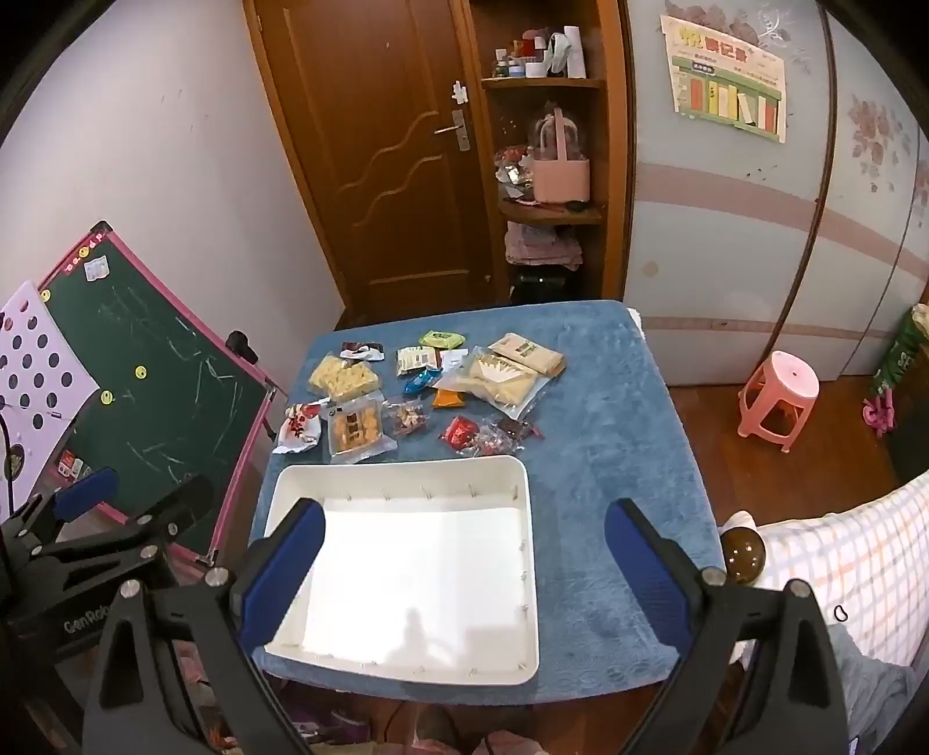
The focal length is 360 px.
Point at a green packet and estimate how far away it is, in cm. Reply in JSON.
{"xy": [436, 339], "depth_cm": 64.6}
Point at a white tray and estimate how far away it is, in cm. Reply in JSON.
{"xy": [421, 583], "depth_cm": 39.0}
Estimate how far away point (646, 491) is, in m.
0.416
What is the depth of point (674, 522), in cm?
38.0
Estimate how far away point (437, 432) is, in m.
0.533
